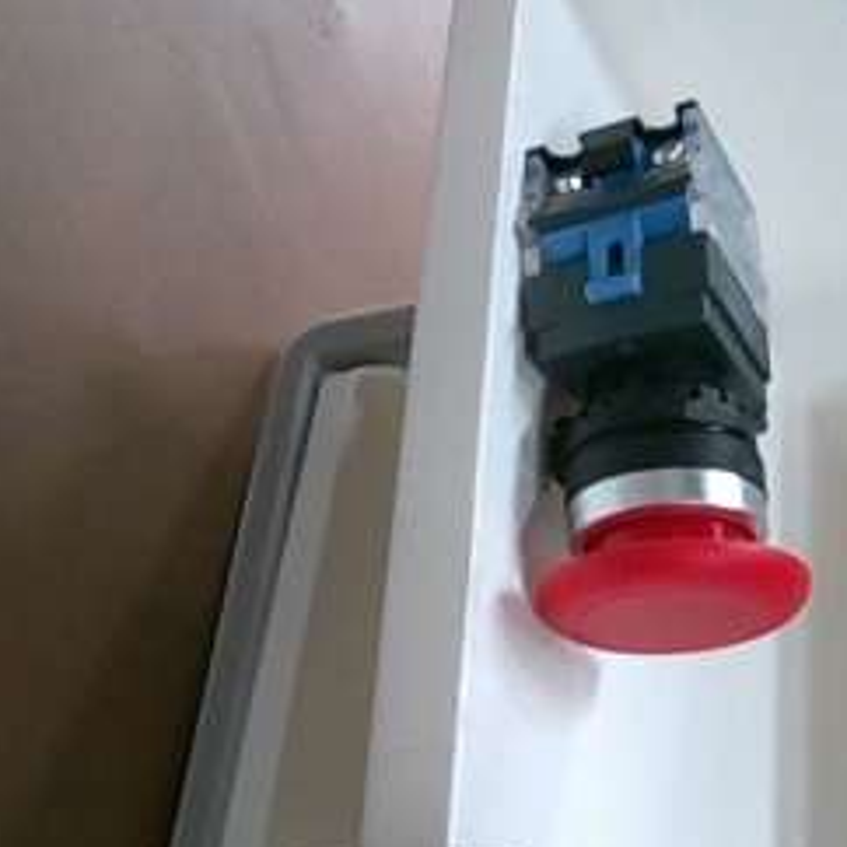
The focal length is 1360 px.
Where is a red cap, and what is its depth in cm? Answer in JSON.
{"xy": [666, 582], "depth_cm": 19.5}
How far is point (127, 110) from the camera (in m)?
0.352
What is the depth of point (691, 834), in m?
0.262
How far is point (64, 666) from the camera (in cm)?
31.6
